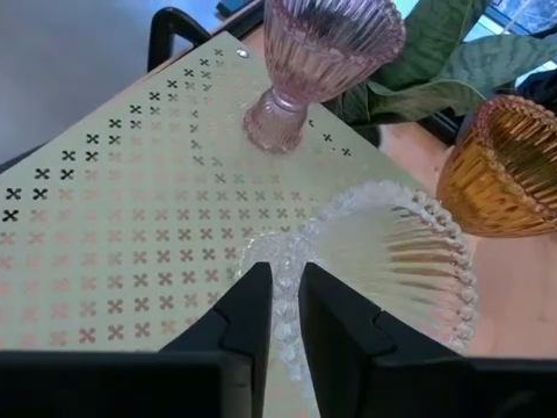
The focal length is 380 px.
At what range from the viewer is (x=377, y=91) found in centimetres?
27.6

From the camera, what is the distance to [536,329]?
1.426 ft

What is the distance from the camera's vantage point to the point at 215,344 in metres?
0.060

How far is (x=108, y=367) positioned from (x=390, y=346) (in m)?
0.045

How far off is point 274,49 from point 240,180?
0.073 metres

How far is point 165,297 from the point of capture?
6.70 inches

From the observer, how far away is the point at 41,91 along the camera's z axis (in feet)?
3.984

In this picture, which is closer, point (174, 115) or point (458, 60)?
point (174, 115)

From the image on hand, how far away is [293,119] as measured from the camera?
0.729 feet

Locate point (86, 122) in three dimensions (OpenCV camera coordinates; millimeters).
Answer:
(-104, -47, 194)

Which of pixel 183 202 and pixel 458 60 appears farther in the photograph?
pixel 458 60

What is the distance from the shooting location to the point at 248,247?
0.198m

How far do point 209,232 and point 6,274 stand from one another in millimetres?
92

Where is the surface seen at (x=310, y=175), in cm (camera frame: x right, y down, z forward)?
(1.9, -2.0, 23.6)

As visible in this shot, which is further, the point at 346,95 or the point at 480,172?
the point at 346,95

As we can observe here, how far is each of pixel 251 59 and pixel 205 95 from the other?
0.052 metres

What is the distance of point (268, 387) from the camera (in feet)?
0.549
